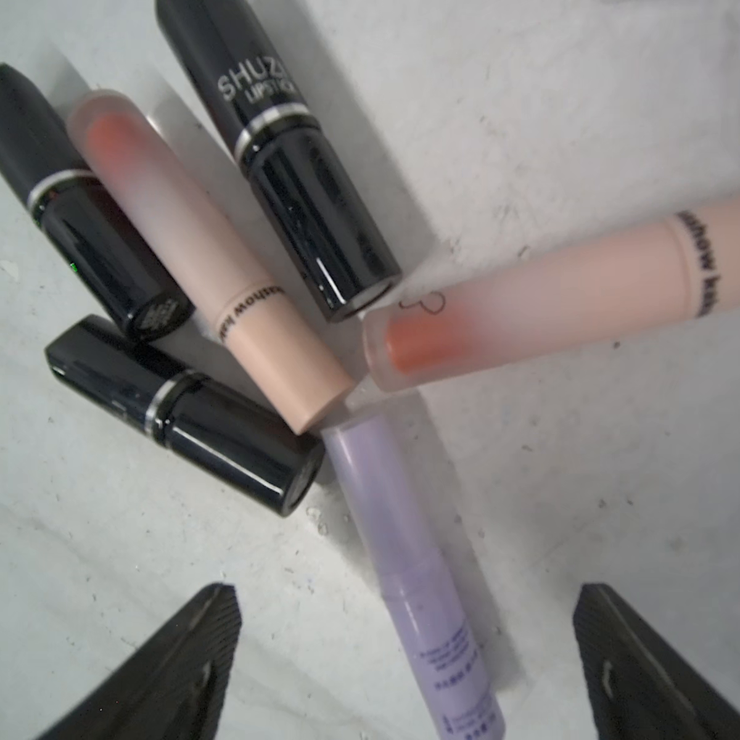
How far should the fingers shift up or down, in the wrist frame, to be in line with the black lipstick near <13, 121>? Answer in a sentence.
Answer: The up/down offset of the black lipstick near <13, 121> from the tool axis, in the gripper's frame, is 9.4 centimeters up.
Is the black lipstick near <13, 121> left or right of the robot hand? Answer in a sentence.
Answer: The black lipstick near <13, 121> lies to the gripper's left.
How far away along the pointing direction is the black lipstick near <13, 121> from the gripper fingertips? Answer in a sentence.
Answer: Only counting the approach direction, the black lipstick near <13, 121> is forward of the fingertip plane by 5.6 centimeters.
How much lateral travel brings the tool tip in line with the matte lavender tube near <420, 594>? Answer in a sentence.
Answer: The arm's lateral step to align the jaws with the matte lavender tube near <420, 594> is 0.3 centimeters right.
